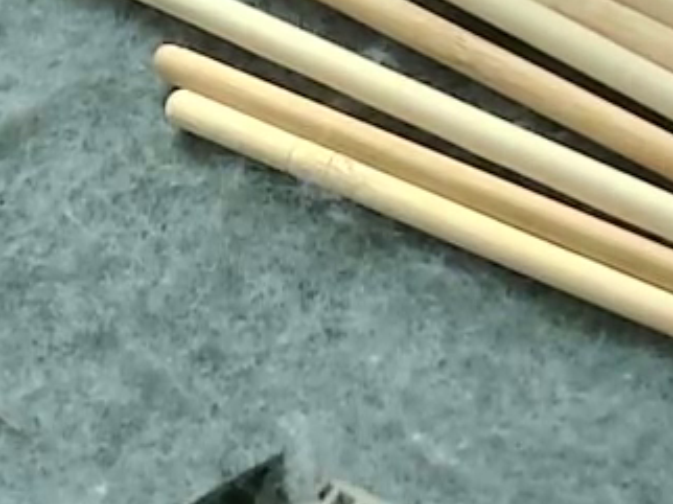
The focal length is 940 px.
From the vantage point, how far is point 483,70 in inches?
5.45

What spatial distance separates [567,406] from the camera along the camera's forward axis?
133 millimetres

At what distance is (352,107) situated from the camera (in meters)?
0.14

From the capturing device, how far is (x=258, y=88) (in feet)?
0.47

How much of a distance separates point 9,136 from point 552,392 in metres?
0.09

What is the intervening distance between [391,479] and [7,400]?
0.06 m

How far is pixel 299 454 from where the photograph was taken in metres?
0.14

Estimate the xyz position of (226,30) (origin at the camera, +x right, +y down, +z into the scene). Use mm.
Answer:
(-16, -33, 144)

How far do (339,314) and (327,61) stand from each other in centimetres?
3.7

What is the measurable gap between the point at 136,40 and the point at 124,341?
4.6cm

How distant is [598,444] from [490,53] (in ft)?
0.19

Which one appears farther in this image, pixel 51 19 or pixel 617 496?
pixel 51 19

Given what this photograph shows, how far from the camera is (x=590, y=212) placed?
0.14 metres

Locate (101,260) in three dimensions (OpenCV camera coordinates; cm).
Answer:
(-3.5, 0.1, 14.3)

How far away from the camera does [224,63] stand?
5.75 inches

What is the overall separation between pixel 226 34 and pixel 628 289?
69mm

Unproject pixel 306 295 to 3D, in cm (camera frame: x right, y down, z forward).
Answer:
(-0.4, 0.6, 13.9)

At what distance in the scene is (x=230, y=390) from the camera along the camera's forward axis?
13.7 centimetres

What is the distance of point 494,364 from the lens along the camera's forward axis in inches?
5.30
